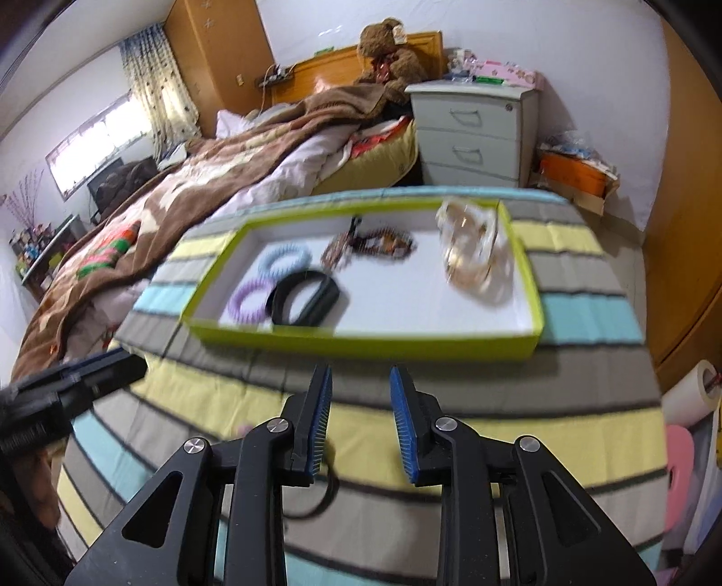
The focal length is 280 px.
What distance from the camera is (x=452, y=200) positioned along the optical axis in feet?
0.74

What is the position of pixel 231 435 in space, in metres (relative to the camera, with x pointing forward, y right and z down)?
(0.165, -0.089, 0.093)

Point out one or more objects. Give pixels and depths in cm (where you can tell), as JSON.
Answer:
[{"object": "purple coil hair tie", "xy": [251, 301]}, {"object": "green-rimmed white tray", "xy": [361, 345], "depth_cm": 17.1}, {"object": "black band", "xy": [307, 299]}]

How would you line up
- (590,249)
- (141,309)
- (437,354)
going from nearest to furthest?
1. (437,354)
2. (590,249)
3. (141,309)

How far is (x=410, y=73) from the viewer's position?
796mm

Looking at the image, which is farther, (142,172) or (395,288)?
(142,172)

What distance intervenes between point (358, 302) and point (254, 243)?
0.554 feet

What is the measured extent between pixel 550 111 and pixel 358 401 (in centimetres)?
130.5

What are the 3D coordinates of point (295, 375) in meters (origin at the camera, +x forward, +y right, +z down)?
(0.189, -0.045, 0.052)

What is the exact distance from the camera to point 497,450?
69 mm

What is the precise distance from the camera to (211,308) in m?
0.25

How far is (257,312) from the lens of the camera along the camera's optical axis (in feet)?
0.75

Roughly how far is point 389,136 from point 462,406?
96.0 cm

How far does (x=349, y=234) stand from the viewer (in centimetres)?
26.2

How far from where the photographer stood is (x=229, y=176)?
0.78 metres

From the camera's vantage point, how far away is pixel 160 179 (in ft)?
4.39

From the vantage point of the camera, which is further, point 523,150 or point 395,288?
point 523,150

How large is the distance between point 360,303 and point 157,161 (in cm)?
273.9
